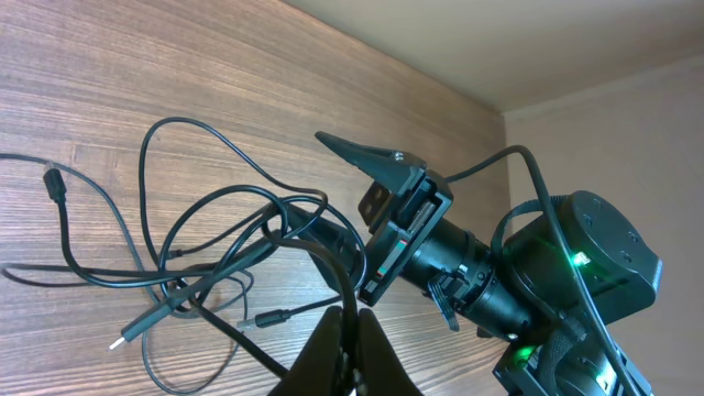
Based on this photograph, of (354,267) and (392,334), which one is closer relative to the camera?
(354,267)

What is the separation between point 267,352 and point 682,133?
0.87m

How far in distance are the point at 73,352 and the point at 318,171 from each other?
0.37m

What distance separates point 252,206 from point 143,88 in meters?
0.19

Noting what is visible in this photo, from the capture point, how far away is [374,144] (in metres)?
0.66

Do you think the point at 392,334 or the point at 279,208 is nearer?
the point at 279,208

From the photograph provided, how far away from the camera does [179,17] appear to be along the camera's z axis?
0.46m

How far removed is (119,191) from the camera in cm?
38.9

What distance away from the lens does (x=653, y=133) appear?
2.433 ft

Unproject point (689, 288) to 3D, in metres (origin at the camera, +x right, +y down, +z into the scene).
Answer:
(0.651, 0.173, 0.684)

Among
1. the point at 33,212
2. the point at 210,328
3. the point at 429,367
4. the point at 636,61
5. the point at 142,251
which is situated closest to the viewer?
the point at 33,212

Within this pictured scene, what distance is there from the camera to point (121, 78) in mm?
403

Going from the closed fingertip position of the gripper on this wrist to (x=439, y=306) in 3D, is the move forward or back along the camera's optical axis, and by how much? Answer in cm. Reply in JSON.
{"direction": "forward", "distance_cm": 15.7}

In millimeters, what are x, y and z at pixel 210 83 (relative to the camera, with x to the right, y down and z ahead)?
(-188, -154, 471)

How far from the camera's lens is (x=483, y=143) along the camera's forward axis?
0.92 m

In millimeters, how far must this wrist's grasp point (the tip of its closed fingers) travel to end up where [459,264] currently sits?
174

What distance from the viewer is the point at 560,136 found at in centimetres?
88.8

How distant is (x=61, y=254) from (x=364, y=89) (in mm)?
509

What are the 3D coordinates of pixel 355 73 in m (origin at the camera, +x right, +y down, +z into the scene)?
(0.006, -0.230, 0.650)

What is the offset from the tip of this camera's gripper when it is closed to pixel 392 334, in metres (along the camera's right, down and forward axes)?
(0.071, 0.207, 0.535)

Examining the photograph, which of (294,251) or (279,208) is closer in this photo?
(279,208)

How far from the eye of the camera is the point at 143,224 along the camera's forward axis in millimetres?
399

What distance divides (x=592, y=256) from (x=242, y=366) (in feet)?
1.37

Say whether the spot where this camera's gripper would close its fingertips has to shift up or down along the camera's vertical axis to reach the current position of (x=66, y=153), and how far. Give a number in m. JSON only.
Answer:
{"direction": "up", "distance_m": 0.081}

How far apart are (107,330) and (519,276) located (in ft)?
1.30

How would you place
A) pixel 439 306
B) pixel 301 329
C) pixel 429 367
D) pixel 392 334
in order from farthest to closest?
1. pixel 429 367
2. pixel 392 334
3. pixel 301 329
4. pixel 439 306

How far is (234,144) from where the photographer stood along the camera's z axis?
18.97 inches
